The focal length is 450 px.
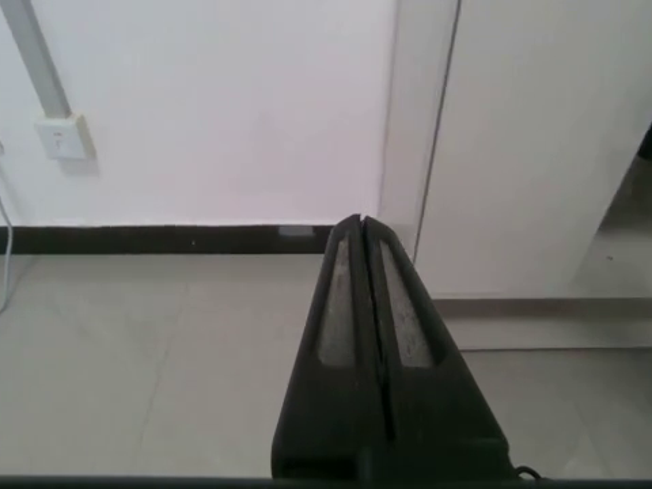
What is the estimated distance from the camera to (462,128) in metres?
0.441

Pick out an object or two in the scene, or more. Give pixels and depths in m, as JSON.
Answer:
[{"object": "floor", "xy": [137, 367], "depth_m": 0.636}]

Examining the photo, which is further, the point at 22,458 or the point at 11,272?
the point at 11,272

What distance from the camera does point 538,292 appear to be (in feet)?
1.958

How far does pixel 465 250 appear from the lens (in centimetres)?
54.2

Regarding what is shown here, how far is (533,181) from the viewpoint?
1.595ft

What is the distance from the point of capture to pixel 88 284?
742mm

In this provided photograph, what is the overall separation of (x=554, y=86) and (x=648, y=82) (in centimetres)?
9.2

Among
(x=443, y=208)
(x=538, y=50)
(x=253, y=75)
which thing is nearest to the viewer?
(x=538, y=50)

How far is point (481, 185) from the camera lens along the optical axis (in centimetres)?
48.4

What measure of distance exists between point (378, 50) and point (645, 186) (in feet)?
1.603

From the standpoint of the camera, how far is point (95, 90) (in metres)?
0.631

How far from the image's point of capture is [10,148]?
2.212 ft

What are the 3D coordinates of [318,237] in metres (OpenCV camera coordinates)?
(-0.015, -0.013, 0.788)

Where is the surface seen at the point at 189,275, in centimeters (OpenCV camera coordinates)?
(-23.9, 5.3, 76.6)

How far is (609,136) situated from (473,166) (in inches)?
5.58

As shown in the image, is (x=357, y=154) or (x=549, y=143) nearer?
(x=549, y=143)

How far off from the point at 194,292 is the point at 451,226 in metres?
0.440
